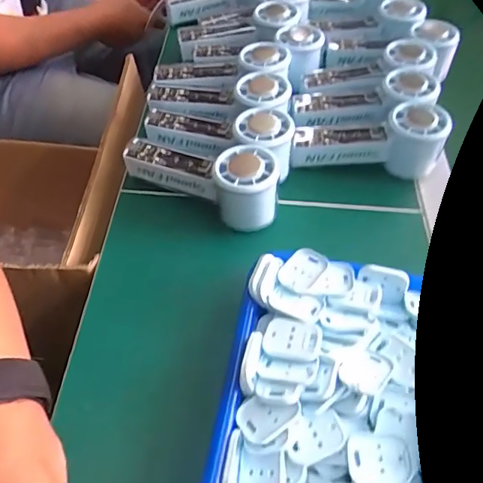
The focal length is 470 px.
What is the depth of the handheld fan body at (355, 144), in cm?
47.0
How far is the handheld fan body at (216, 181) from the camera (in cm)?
43.1
